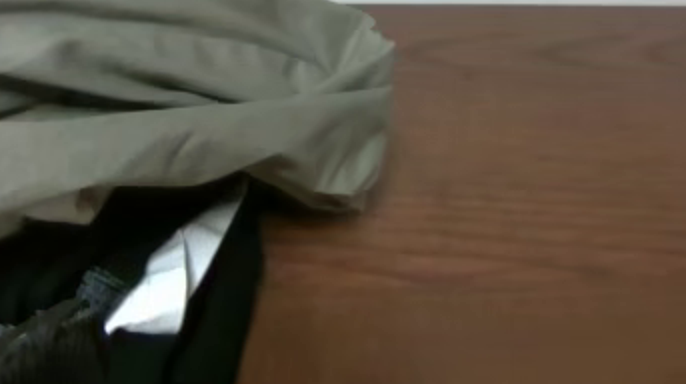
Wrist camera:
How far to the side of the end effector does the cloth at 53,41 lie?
Maybe 11.4 cm left.
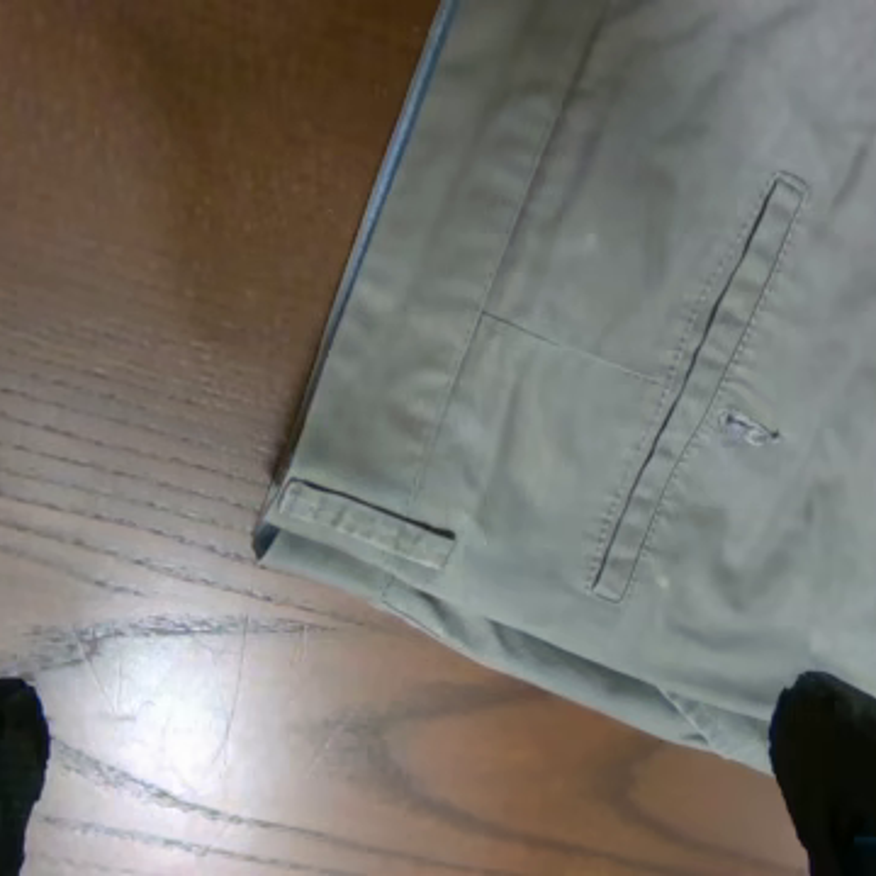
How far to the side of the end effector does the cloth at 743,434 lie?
Maybe 10.4 cm right.
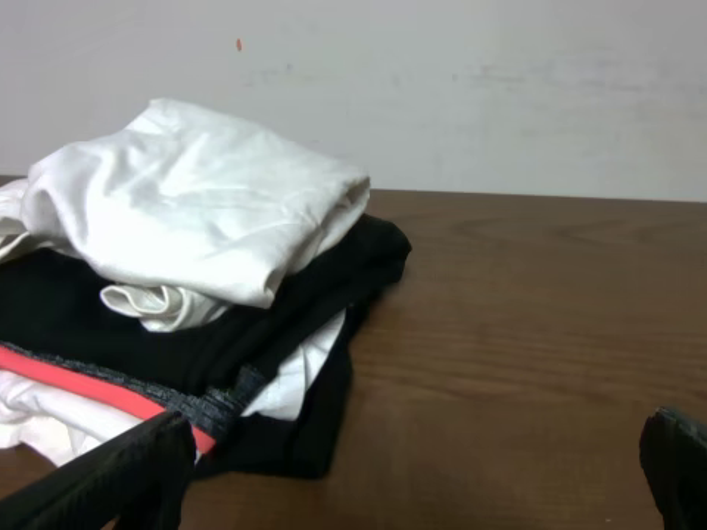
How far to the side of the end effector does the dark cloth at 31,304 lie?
Maybe 20.0 cm left.
